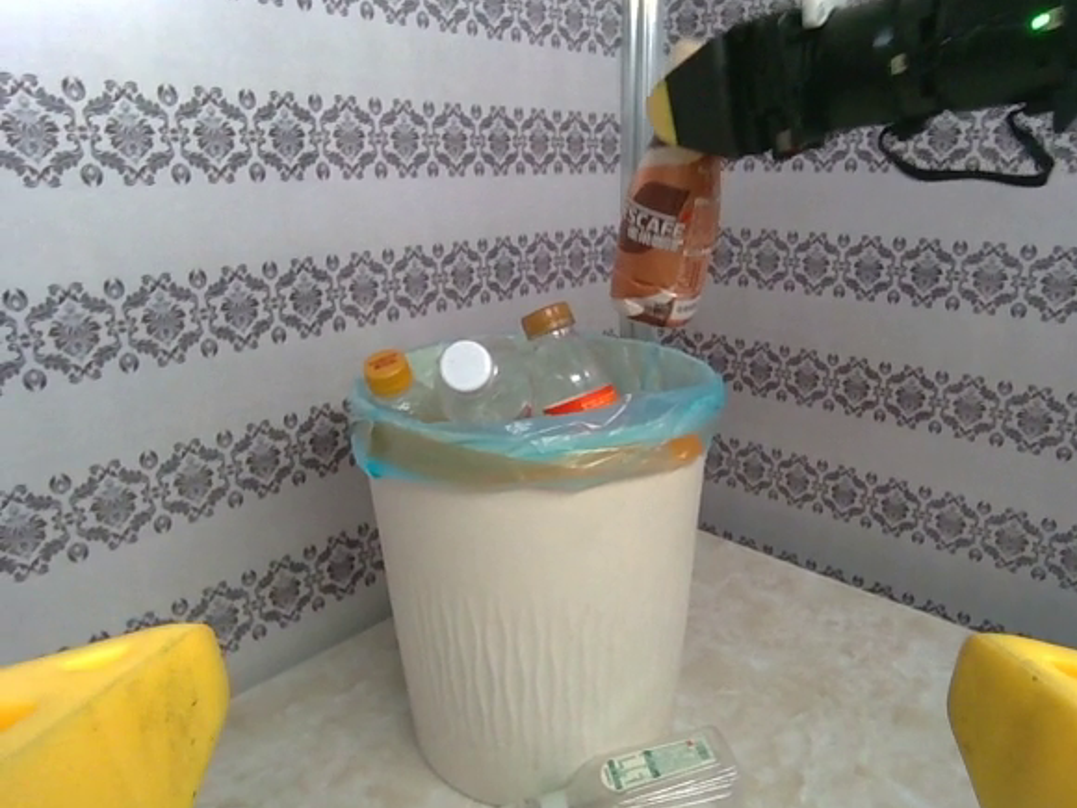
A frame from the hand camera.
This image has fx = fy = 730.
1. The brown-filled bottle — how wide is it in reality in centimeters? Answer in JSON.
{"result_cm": 5.3}
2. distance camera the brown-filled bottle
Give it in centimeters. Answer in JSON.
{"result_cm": 41.1}
